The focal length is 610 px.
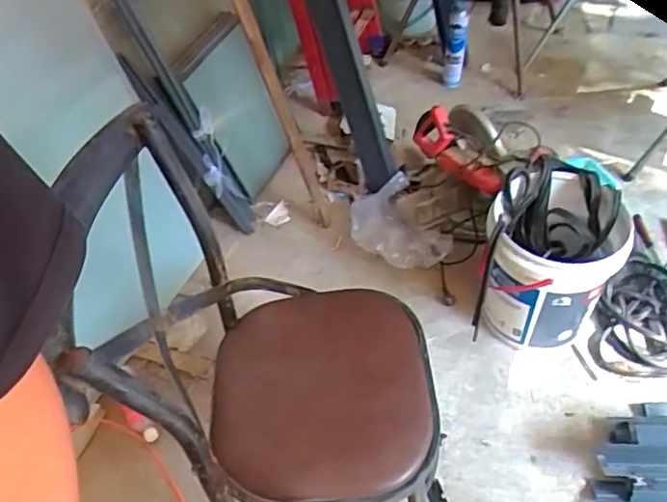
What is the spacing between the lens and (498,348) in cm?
160.3

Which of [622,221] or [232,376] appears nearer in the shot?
[232,376]

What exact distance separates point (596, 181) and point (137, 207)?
113.0 centimetres

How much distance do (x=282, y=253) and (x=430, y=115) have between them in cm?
60.6

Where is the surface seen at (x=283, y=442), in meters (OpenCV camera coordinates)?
(-0.083, 0.318, 1.009)

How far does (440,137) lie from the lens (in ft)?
5.854

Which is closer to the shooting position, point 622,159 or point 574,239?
point 574,239

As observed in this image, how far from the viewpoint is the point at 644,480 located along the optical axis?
1286 mm

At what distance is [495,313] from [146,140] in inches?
38.97

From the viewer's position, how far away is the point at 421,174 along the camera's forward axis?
2041 millimetres

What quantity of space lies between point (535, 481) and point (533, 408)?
7.14 inches

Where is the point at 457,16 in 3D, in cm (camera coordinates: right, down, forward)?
(45.8, -86.5, 224.3)

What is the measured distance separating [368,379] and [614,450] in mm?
613

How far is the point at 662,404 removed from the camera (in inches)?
58.03

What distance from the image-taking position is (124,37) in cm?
163.7

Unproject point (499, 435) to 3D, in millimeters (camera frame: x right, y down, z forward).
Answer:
(401, 445, 1462)

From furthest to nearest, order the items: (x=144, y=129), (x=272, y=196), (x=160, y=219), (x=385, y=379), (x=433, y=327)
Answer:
(x=272, y=196) → (x=433, y=327) → (x=160, y=219) → (x=385, y=379) → (x=144, y=129)

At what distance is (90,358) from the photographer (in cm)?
61.0

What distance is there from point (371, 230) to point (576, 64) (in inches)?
55.21

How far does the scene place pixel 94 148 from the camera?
855 mm

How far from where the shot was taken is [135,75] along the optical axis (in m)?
1.687

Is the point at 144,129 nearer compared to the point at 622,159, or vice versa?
the point at 144,129

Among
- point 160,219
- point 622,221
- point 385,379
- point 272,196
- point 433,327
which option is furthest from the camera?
point 272,196
